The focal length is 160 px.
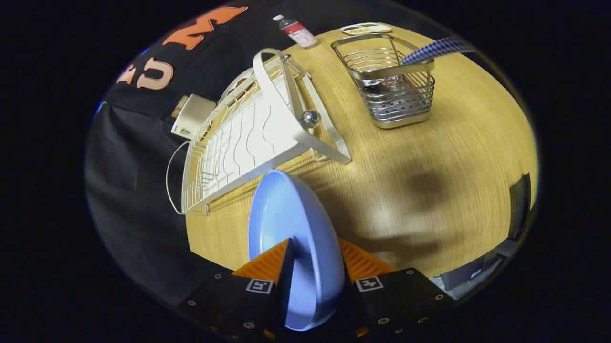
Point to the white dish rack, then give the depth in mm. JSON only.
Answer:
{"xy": [238, 138], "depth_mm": 311}

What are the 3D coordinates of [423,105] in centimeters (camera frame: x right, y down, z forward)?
(10.1, -7.4, 9.8)

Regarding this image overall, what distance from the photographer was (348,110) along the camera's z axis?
186 millimetres

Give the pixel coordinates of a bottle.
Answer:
[297,31]

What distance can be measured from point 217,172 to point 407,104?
38.8cm

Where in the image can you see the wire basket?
[394,90]

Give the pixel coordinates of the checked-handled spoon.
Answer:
(437, 49)

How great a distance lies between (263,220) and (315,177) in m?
0.098

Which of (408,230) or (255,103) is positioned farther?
(255,103)

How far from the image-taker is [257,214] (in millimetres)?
200

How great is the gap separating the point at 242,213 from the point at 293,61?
1.079ft

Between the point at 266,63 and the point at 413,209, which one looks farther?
the point at 266,63

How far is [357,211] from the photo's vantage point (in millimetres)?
154

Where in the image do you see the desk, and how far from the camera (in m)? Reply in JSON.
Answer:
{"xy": [429, 157], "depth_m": 0.119}

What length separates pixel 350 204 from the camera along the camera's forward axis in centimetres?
16.0

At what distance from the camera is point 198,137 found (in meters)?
0.359

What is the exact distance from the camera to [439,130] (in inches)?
4.51

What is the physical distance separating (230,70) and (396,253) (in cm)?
87.8

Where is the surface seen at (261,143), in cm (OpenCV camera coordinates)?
(-8.6, -6.8, 26.0)

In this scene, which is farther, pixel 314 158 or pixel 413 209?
pixel 314 158

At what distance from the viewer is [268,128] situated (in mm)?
260

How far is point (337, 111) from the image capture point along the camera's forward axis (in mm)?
195
